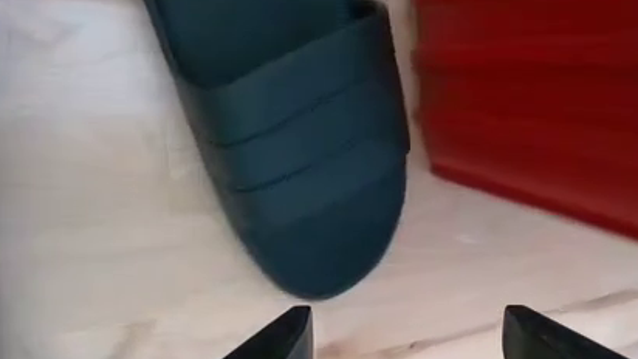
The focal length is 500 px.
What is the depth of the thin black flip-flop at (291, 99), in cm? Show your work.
Physical span ≈ 8.5 cm
Opposite edges: (196, 136), (394, 60)
Span in pixels = √((394 - 196)² + (136 - 60)²) = 212 px
Distance = focal length × physical span / span in pixels = 500 × 8.5 / 212 = 20.0 cm
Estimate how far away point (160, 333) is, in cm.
24.3
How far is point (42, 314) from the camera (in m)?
0.221
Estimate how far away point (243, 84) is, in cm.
17.5
